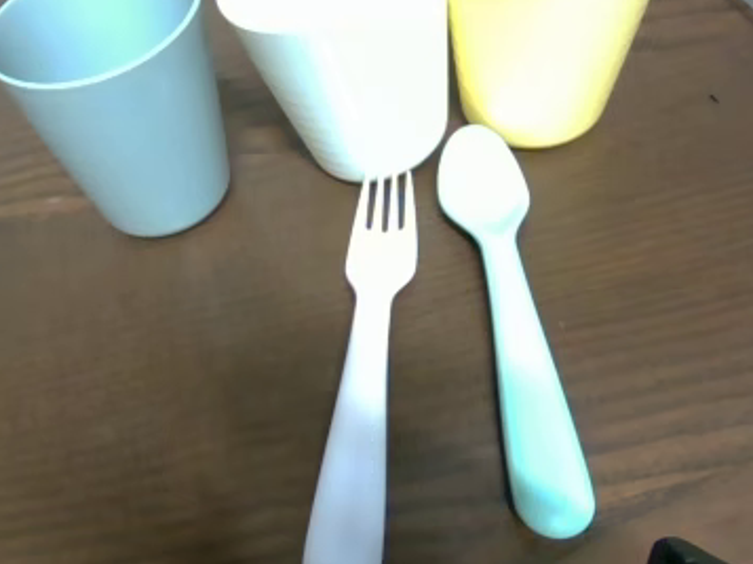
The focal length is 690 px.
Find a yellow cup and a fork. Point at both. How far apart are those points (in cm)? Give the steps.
Yellow cup: pixel (543, 5), depth ≈ 21.7 cm
Fork: pixel (342, 556), depth ≈ 18.8 cm
Difference across the image ≈ 17.8 cm
Depth difference = 21.7 − 18.8 = 2.9 cm
Total distance = √(difference across the image² + depth difference²) = √(17.8² + 2.9²) = 18.0 cm
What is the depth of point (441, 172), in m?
0.265
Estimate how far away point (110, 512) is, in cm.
21.6
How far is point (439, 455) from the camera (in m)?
0.210
